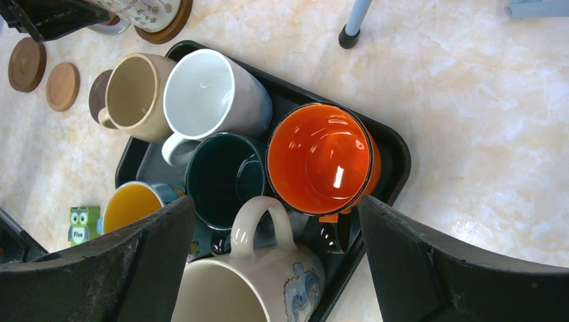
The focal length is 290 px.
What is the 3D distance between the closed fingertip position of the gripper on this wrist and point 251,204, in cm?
6.8

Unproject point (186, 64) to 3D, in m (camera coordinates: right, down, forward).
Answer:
(-0.098, -0.098, 0.288)

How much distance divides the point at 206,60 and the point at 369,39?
169 millimetres

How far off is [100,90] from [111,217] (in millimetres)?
290

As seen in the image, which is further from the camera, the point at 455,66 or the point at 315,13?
the point at 315,13

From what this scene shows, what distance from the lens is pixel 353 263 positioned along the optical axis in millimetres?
275

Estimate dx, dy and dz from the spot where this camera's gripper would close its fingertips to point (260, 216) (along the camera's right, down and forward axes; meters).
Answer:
(-0.014, 0.017, 0.058)

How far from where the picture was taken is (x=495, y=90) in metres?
0.253

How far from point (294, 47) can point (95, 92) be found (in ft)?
1.161

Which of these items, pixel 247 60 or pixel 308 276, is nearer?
pixel 308 276

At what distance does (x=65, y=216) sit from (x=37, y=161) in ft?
0.462

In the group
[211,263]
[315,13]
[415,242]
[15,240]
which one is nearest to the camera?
[415,242]

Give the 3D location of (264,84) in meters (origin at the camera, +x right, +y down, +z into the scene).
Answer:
(-0.024, -0.093, 0.341)

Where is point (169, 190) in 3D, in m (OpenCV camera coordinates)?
(-0.106, 0.025, 0.265)

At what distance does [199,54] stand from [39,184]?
0.478 m

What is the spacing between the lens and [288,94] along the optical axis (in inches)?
12.62

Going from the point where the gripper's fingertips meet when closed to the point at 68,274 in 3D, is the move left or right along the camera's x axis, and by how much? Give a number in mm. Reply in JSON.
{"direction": "left", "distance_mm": 41}

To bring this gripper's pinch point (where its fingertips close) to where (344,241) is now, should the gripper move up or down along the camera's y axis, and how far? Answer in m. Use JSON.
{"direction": "down", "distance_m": 0.043}

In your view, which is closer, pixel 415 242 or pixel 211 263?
pixel 415 242

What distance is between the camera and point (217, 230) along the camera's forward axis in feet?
0.893

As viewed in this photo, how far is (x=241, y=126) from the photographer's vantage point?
28.4cm

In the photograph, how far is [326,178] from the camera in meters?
0.299

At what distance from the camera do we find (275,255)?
0.785 ft

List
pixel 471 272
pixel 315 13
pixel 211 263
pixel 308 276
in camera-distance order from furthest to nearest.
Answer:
pixel 315 13 > pixel 308 276 > pixel 211 263 > pixel 471 272

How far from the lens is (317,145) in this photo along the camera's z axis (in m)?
0.289

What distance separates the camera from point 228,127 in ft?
0.885

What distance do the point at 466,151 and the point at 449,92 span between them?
0.189 feet
